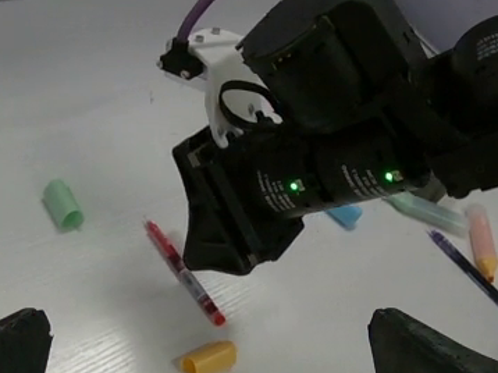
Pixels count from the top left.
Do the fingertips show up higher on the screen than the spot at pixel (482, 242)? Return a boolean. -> False.
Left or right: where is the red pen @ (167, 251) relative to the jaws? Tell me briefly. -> Left, judging by the image.
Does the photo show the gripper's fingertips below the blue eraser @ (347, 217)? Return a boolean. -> True.
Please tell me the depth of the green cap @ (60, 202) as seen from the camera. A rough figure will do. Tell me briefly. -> Close to 46 cm.
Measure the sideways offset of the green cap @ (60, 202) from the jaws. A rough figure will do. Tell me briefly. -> Approximately 14 cm left.
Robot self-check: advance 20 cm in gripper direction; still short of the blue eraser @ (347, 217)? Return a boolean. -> True
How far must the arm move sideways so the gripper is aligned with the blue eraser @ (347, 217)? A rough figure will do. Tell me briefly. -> Around 13 cm right.
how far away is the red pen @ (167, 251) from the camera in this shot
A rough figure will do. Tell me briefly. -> 48 cm or so.
